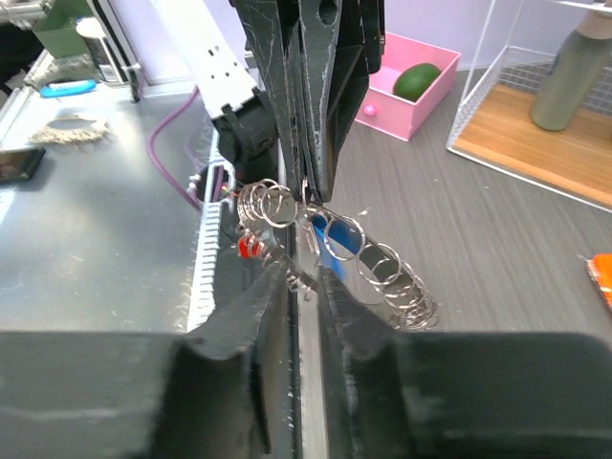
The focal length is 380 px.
Q: How far apart are the spot at pixel (15, 231) and the spot at pixel (197, 177) in real space, point to point?
A: 11.6 inches
Q: i need the depth for the spot at pixel (290, 196)
A: 7.3 inches
Q: How far off is the spot at pixel (290, 196) from the spot at pixel (133, 187)?
A: 20.2 inches
Q: What's the distance to the spot at pixel (15, 231) from the camera position?
A: 23.0 inches
